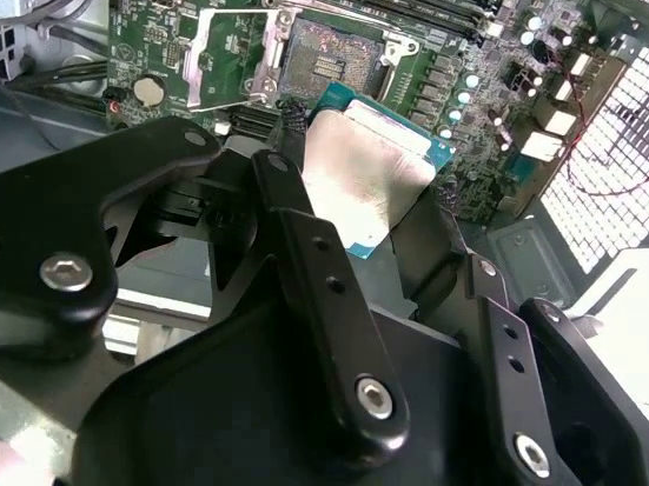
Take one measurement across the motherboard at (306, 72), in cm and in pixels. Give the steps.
Actual size ~ 31.7 cm
Edges: (108, 72), (596, 72)
Size in the image = 596 - 108 = 488 px
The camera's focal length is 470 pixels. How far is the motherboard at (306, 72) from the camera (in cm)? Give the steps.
Distance from the camera = focal length * actual size / size in the image = 470 * 31.7 / 488 = 30.5 cm
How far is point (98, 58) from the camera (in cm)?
32.6
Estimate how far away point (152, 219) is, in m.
0.10
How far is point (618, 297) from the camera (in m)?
0.24
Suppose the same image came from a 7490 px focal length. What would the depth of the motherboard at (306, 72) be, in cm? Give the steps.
Distance from the camera = focal length * actual size / size in the image = 7490 * 31.7 / 488 = 486.5 cm
